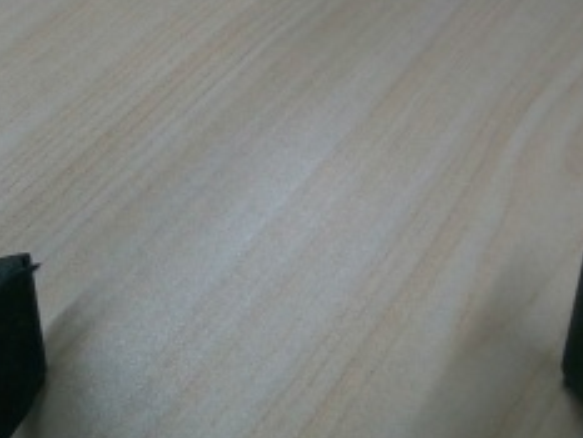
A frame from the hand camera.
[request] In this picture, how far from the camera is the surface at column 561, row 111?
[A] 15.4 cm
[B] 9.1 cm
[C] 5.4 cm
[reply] A
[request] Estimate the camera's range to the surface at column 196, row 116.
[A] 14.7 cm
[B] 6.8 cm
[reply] A
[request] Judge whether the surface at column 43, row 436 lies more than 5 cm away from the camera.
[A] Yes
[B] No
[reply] A
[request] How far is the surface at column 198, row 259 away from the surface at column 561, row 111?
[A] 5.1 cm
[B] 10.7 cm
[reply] B
